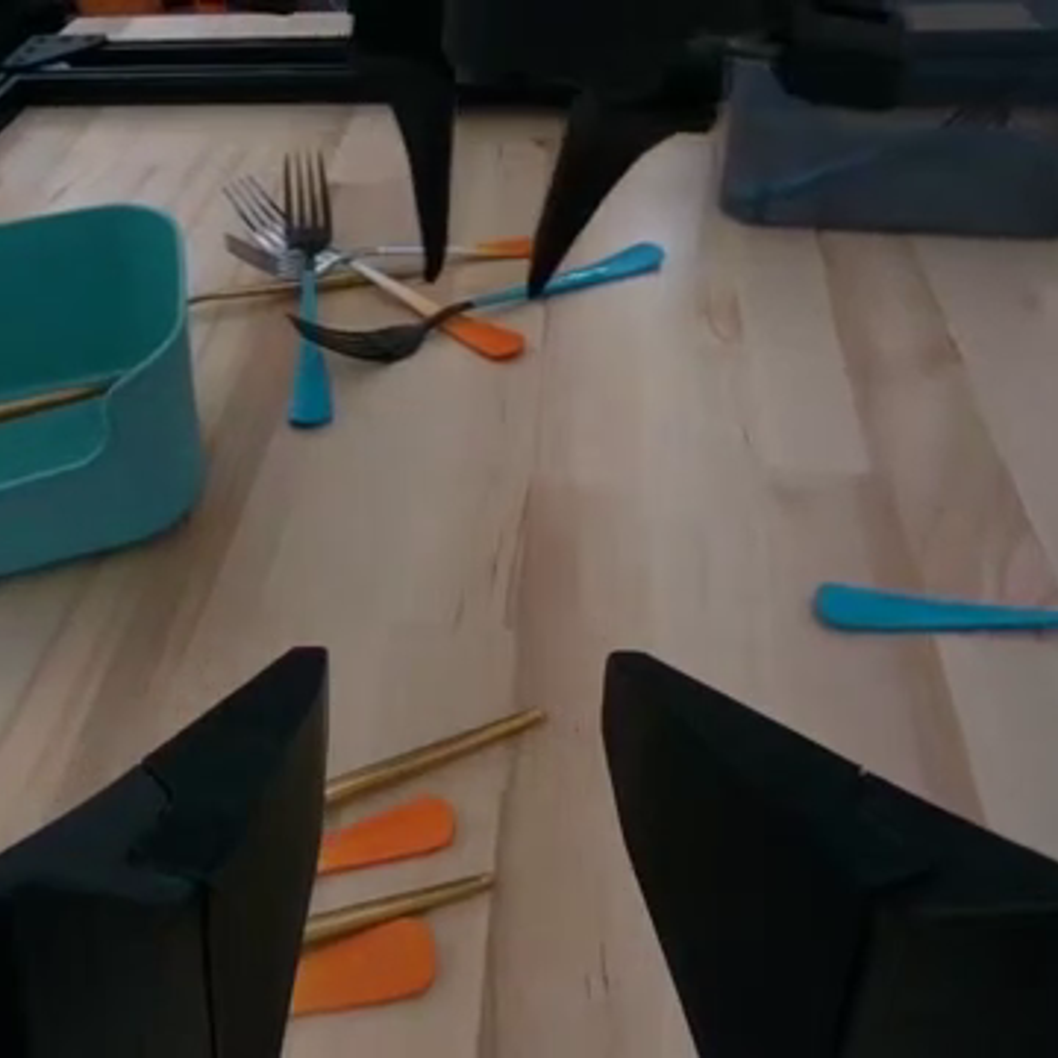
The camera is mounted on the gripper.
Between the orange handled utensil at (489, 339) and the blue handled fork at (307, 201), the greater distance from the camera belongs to the blue handled fork.
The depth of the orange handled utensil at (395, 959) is 254 mm.
